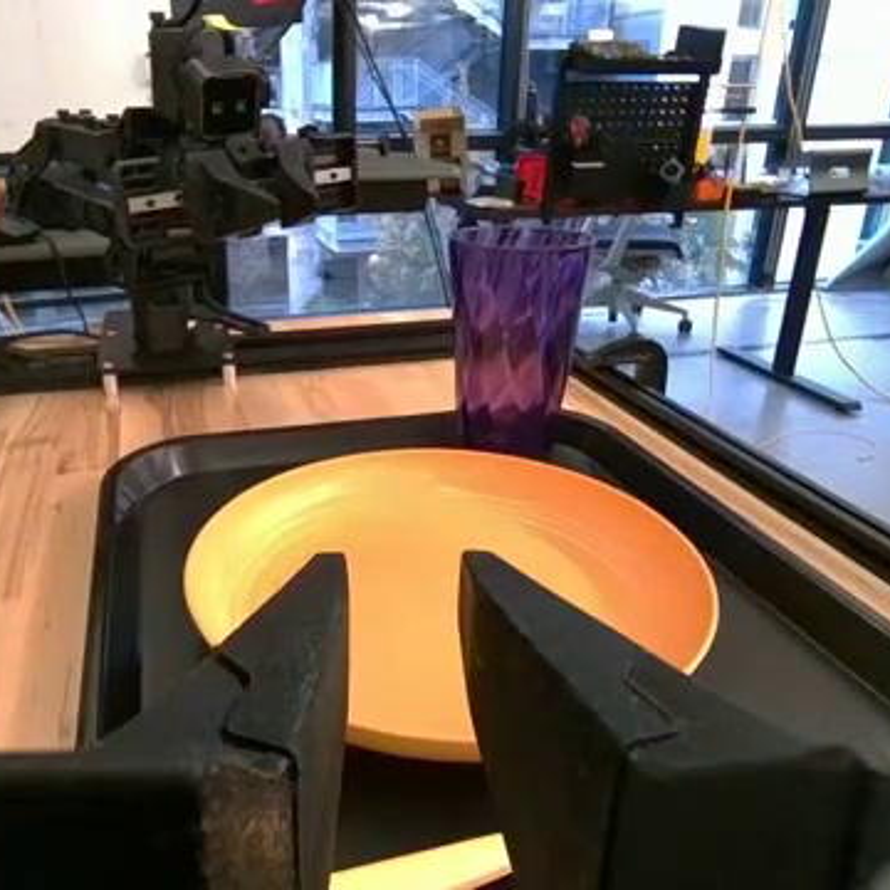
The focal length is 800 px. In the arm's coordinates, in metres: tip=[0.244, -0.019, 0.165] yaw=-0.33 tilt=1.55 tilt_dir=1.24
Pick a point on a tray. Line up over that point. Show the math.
Tray: at (812, 663)
Where the gripper would land: below the image
Offset right in the image ≈ 0.208 m
Offset up in the image ≈ 0.209 m
Image right, in the arm's axes = (cos(yaw), sin(yaw)) = (cos(-0.33), sin(-0.33)) = (0.946, -0.324)
Image up, in the arm's axes = (-sin(yaw), cos(yaw)) = (0.324, 0.946)
Move = offset right × image right + offset up × image up = 0.208 × (0.946, -0.324) + 0.209 × (0.324, 0.946) = (0.264, 0.130) m
Target = tip + move = (0.244, -0.019) + (0.264, 0.130) = (0.508, 0.111) m
Distance to move = √(0.264² + 0.130²) = 0.294 m
Lined up already (within 0.02 m)? 0.294 ≥ 0.02, so no
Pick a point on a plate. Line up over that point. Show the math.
Plate: at (396, 508)
Where the gripper would land: below the image
Offset right in the image ≈ 0.025 m
Offset up in the image ≈ 0.344 m
Image right, in the arm's axes = (cos(yaw), sin(yaw)) = (cos(-0.33), sin(-0.33)) = (0.946, -0.324)
Image up, in the arm's axes = (-sin(yaw), cos(yaw)) = (0.324, 0.946)
Move = offset right × image right + offset up × image up = 0.025 × (0.946, -0.324) + 0.344 × (0.324, 0.946) = (0.135, 0.317) m
Target = tip + move = (0.244, -0.019) + (0.135, 0.317) = (0.379, 0.298) m
Distance to move = √(0.135² + 0.317²) = 0.345 m
Lined up already (within 0.02 m)? 0.345 ≥ 0.02, so no
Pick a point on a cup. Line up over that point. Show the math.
Cup: at (522, 268)
Where the gripper would land: below the image
Offset right in the image ≈ 0.100 m
Offset up in the image ≈ 0.386 m
Image right, in the arm's axes = (cos(yaw), sin(yaw)) = (cos(-0.33), sin(-0.33)) = (0.946, -0.324)
Image up, in the arm's axes = (-sin(yaw), cos(yaw)) = (0.324, 0.946)
Move = offset right × image right + offset up × image up = 0.100 × (0.946, -0.324) + 0.386 × (0.324, 0.946) = (0.220, 0.333) m
Target = tip + move = (0.244, -0.019) + (0.220, 0.333) = (0.464, 0.314) m
Distance to move = √(0.220² + 0.333²) = 0.399 m
Lined up already (within 0.02 m)? 0.399 ≥ 0.02, so no
